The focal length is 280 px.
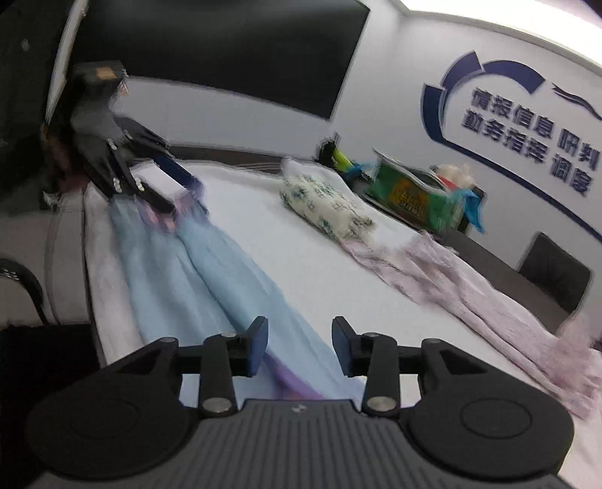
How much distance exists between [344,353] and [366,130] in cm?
310.9

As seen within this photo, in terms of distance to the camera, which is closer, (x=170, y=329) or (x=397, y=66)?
(x=170, y=329)

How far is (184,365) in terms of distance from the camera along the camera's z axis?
8.1 cm

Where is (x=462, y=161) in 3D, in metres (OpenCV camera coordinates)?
(1.511, -0.876, 2.208)

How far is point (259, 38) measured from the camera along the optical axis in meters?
1.709

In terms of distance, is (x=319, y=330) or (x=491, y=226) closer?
(x=319, y=330)

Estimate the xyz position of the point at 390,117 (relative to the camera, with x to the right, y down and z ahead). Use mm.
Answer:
(962, -1466, 2638)

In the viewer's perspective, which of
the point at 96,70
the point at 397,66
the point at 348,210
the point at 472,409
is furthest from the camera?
the point at 397,66

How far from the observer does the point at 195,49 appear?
1501 millimetres

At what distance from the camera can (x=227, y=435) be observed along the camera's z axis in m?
0.045

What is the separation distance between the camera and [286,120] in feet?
7.638

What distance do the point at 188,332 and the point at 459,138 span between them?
2.796 metres

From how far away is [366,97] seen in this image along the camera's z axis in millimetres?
2622

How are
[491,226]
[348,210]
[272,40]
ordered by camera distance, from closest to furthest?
[348,210] → [272,40] → [491,226]

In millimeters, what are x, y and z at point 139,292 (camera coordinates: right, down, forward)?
(-146, 34, 225)

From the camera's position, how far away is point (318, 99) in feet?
7.819

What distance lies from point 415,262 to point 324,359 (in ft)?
1.047

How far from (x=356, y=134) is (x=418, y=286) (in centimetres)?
274.6

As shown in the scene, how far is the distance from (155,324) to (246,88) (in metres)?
2.235

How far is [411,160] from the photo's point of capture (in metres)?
2.579

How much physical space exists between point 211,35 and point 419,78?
6.779ft

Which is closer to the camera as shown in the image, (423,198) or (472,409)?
(472,409)

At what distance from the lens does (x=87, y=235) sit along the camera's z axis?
0.897 ft
